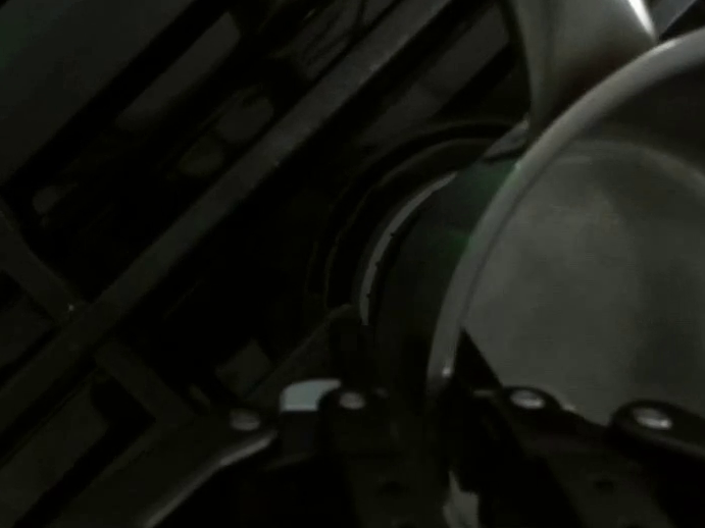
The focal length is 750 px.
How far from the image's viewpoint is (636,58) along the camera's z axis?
0.468 feet

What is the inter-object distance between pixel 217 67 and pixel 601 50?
12.0 centimetres

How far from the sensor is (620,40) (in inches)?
5.67

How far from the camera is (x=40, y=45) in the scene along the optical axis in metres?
0.194

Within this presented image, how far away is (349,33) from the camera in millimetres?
232

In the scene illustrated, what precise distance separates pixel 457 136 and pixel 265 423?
17.9cm

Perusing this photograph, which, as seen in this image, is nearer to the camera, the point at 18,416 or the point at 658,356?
the point at 18,416

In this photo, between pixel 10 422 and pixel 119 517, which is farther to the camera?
pixel 10 422

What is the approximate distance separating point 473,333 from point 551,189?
4.5 centimetres

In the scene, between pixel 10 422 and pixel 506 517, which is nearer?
pixel 506 517

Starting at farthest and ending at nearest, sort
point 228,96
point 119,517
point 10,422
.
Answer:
1. point 228,96
2. point 10,422
3. point 119,517

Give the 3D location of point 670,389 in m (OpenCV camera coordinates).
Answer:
(0.093, 0.038, 0.234)

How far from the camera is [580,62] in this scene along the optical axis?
145 mm

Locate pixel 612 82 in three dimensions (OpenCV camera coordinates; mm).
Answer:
(46, -32, 141)

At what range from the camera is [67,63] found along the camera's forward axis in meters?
0.196

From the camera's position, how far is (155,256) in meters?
0.204

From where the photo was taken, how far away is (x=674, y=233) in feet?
0.741

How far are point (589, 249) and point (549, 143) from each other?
0.090m

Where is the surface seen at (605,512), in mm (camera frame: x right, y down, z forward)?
(30, 30, 95)

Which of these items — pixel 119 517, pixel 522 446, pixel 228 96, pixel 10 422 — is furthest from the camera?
pixel 228 96

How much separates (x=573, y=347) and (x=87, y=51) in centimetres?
16.2

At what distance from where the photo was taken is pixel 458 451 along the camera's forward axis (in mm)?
152

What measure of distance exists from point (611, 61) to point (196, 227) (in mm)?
112
